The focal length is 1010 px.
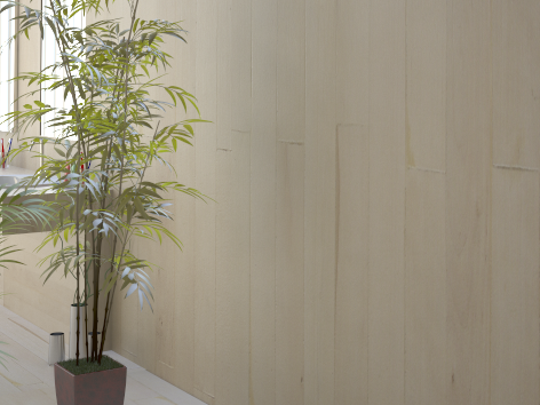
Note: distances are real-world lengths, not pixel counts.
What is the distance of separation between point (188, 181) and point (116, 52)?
86 centimetres

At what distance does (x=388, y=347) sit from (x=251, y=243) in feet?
2.80

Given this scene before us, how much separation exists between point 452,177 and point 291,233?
0.89 m

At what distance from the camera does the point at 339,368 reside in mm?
3469

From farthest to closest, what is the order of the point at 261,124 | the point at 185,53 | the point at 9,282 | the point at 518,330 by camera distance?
the point at 9,282
the point at 185,53
the point at 261,124
the point at 518,330

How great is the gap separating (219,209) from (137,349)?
1.04 metres

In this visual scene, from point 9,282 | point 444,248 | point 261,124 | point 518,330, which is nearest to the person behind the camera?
point 518,330

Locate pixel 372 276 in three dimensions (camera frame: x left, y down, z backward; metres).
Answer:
(-0.33, 0.23, -3.28)

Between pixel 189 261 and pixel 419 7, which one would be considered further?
pixel 189 261

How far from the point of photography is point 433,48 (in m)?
2.95

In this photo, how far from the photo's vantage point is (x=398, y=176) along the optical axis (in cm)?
313

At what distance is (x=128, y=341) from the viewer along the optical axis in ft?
16.1

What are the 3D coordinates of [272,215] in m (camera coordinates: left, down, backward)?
(-0.01, 0.05, -3.76)

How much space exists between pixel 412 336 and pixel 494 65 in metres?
0.89

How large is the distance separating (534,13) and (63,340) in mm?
2986

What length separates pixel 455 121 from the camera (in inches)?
114

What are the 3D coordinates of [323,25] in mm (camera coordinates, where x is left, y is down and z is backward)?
(-181, -601, -3412)

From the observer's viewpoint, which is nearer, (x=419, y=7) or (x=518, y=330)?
(x=518, y=330)

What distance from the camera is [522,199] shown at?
8.85 feet

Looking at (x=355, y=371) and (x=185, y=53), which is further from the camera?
(x=185, y=53)

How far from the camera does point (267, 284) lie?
3.82m

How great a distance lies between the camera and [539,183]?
8.66 ft

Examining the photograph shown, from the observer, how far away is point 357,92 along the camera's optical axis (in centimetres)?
328
